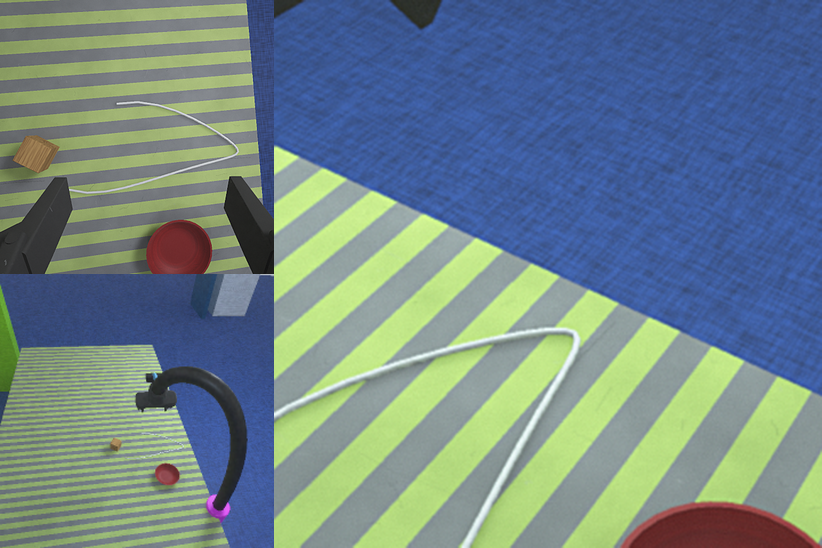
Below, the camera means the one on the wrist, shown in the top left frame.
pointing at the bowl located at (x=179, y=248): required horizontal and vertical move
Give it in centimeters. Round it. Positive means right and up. [5, -25]
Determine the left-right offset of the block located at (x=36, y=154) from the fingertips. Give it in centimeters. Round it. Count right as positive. -16
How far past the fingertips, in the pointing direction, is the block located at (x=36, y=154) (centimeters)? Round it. 18
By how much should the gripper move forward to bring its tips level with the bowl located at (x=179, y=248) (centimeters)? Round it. 16
